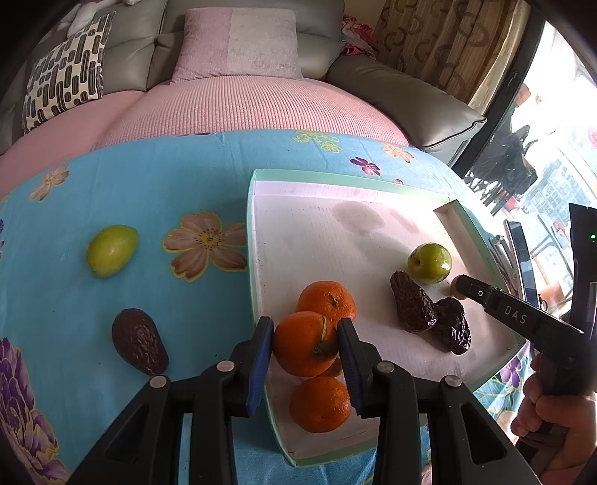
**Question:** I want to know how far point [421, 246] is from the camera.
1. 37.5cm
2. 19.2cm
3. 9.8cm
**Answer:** 2

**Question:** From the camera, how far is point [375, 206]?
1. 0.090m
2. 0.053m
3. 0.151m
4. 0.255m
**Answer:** 4

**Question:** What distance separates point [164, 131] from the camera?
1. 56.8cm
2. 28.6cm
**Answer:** 2

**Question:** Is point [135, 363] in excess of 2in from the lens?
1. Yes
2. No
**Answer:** 1

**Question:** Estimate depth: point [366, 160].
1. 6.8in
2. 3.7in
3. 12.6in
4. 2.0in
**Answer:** 3

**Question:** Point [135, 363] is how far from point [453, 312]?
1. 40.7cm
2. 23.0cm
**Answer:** 2

